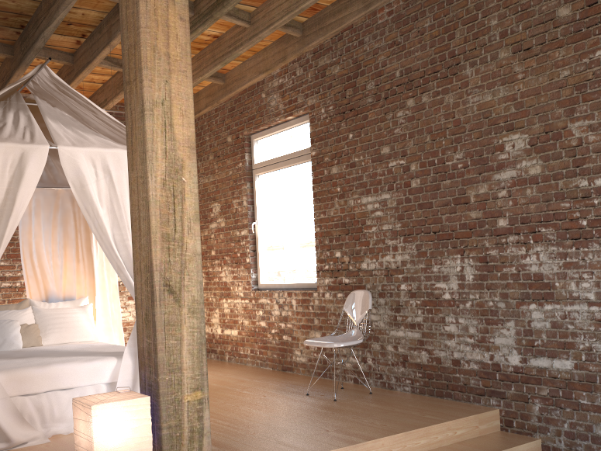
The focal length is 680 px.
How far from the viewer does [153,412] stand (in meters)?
3.61

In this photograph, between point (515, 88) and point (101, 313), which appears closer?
point (515, 88)

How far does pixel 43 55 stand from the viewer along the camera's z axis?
699cm

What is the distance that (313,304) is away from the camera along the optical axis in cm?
689

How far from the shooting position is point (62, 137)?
5.14 m

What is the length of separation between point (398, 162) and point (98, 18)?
3062 millimetres

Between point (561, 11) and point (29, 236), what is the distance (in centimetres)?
529

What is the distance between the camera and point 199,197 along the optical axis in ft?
29.4

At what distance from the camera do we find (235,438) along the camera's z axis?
4.50 m

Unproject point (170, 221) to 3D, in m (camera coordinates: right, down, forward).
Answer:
(-0.69, -0.02, 3.65)

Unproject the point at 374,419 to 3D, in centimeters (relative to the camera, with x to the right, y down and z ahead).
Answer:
(54, 140, 483)

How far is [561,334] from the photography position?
179 inches

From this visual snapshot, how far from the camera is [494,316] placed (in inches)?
197

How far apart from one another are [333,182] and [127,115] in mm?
3076

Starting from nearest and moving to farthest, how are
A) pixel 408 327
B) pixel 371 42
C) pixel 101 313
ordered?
1. pixel 408 327
2. pixel 371 42
3. pixel 101 313

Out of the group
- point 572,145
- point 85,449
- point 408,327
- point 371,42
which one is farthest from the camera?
point 371,42

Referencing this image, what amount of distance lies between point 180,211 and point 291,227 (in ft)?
12.2

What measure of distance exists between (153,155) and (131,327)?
5.66m

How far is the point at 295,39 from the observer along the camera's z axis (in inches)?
277

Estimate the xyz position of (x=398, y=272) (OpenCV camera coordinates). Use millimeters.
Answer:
(848, 401, 5855)

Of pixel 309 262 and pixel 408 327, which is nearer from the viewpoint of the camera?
pixel 408 327

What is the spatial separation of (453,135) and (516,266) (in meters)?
1.16

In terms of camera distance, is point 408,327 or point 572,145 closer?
point 572,145
